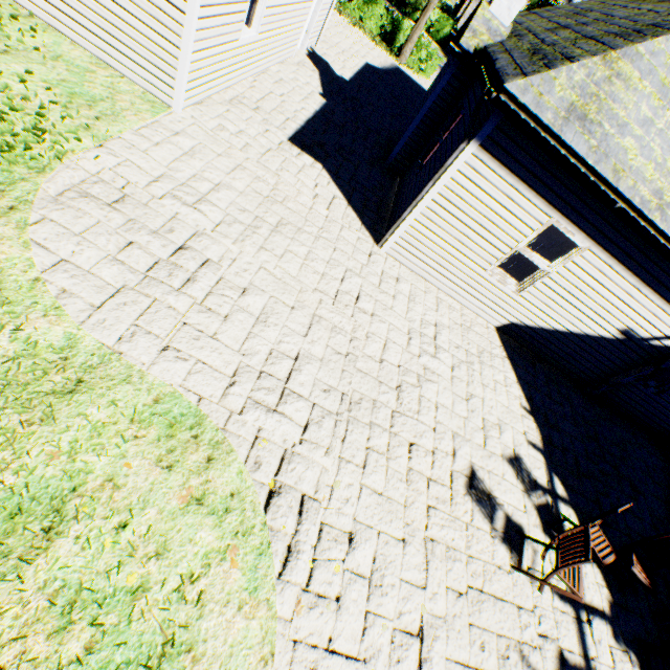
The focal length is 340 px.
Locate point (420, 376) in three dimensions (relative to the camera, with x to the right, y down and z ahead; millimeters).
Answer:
(1527, 740, 5996)

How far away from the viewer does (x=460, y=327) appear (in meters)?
7.54

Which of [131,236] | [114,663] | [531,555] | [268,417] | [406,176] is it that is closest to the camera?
[114,663]

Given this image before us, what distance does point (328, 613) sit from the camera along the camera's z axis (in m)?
3.40

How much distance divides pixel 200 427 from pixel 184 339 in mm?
1122

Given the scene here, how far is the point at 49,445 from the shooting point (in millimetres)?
3006

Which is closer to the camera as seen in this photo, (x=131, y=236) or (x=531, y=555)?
(x=131, y=236)

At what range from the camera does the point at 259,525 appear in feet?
11.5

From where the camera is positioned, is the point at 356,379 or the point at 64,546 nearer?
the point at 64,546

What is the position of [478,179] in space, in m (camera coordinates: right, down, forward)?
(2.60, -2.81, 6.05)

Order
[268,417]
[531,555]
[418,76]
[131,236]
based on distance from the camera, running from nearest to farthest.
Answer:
1. [268,417]
2. [131,236]
3. [531,555]
4. [418,76]

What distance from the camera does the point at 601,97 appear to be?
5.26 metres

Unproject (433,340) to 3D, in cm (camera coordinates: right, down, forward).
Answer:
(200, 12, 677)

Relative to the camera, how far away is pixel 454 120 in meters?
8.05

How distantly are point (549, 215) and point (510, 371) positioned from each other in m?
3.36

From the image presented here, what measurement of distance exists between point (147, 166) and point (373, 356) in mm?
4744

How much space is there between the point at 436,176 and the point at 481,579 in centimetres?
645

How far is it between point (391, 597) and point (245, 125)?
29.0 ft

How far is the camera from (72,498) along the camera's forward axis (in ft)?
9.52

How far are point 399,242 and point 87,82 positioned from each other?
6236mm

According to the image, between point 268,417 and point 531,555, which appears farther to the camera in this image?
point 531,555

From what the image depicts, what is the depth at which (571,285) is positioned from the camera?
23.2ft

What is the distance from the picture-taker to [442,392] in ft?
19.9
